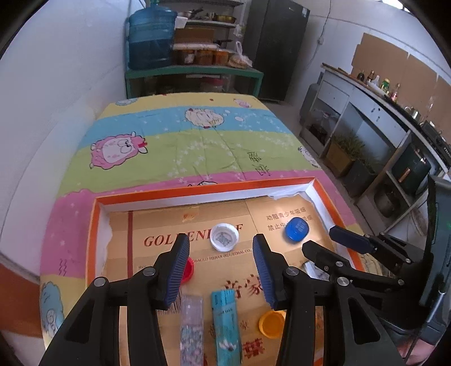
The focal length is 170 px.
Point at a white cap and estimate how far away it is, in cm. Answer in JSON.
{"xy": [224, 236], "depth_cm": 18.4}
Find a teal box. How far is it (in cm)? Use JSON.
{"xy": [227, 324], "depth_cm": 12.3}
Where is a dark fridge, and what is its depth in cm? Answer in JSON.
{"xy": [279, 48], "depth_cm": 141.8}
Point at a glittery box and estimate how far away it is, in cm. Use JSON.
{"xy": [192, 329], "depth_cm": 11.0}
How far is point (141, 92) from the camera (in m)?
1.29
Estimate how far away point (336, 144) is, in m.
1.09
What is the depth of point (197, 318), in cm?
11.8
